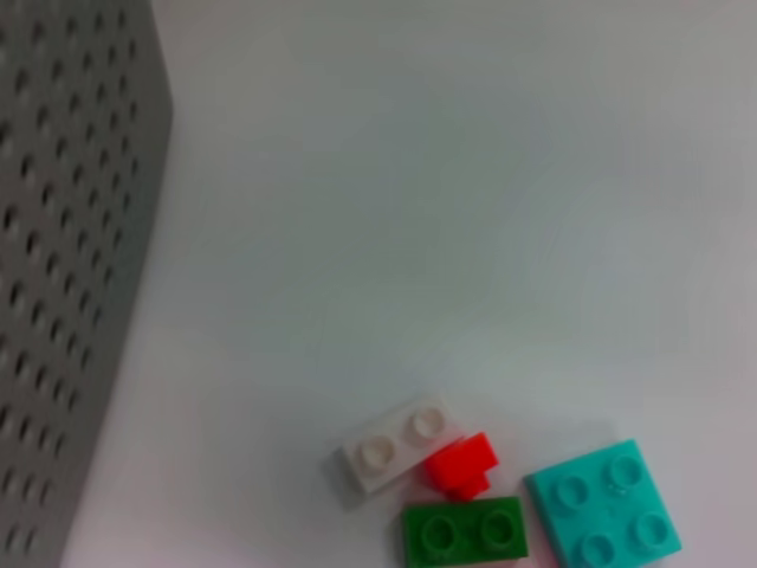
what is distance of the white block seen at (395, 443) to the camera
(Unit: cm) Estimated at 19.1 centimetres.
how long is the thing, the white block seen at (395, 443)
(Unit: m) Somewhere around 0.030 metres.
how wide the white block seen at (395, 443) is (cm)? roughly 1.5 centimetres
